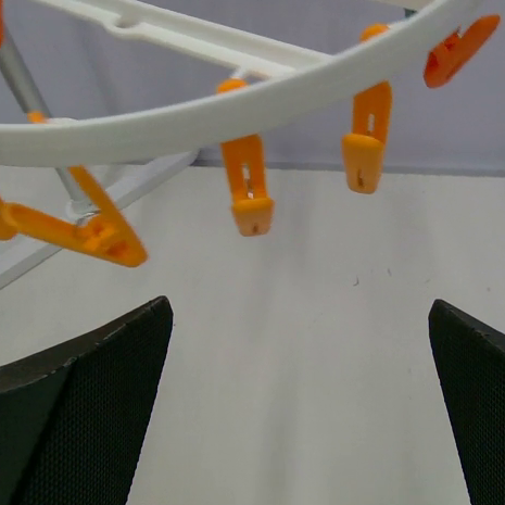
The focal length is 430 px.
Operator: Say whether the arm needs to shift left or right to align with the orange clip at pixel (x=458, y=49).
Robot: right
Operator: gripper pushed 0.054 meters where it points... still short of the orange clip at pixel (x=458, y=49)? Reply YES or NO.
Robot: YES
